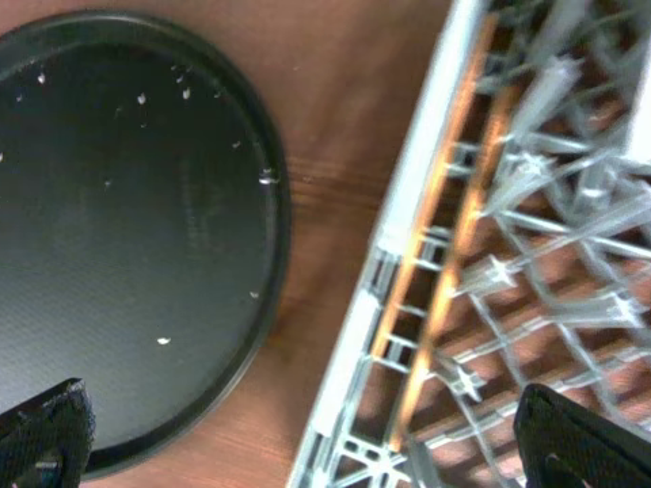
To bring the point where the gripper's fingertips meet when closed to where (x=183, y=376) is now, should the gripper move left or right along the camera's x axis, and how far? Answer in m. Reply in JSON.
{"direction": "left", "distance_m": 0.095}

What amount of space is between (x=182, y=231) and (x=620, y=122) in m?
0.309

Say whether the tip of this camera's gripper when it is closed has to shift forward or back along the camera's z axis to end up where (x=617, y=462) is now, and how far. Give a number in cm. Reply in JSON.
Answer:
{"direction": "back", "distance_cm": 2.7}

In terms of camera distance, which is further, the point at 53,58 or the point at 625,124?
the point at 53,58

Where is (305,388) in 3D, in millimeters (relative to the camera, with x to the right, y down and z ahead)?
(-14, 98, 300)

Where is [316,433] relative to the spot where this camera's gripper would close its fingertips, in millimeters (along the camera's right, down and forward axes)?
(2, 52, 106)

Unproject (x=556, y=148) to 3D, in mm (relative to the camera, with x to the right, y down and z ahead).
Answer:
(151, -63, 296)

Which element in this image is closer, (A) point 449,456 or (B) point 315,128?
(A) point 449,456

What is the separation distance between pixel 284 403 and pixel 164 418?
86 mm

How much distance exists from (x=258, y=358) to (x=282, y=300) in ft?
0.145

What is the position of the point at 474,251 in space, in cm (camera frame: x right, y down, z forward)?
(9.9, 0.5, 30.2)

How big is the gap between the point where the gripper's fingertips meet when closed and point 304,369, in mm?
214

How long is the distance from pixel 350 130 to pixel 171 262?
0.167 m

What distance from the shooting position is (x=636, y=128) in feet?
0.624

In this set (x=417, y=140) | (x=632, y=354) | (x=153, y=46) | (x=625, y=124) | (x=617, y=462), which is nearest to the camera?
(x=617, y=462)

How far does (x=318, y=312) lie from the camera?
1.011ft

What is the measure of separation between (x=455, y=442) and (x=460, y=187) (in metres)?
0.166

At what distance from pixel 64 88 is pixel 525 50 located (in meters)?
0.366

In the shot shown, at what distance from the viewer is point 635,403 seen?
27.6 cm

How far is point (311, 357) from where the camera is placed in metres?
0.303

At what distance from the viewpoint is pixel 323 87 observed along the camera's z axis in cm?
34.0

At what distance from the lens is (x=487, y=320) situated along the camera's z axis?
273 millimetres

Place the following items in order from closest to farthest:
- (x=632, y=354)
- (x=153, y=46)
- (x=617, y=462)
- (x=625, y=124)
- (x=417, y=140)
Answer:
(x=617, y=462)
(x=417, y=140)
(x=632, y=354)
(x=625, y=124)
(x=153, y=46)

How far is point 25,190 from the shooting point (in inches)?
13.83

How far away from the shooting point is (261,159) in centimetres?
33.0

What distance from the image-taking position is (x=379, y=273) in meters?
0.225
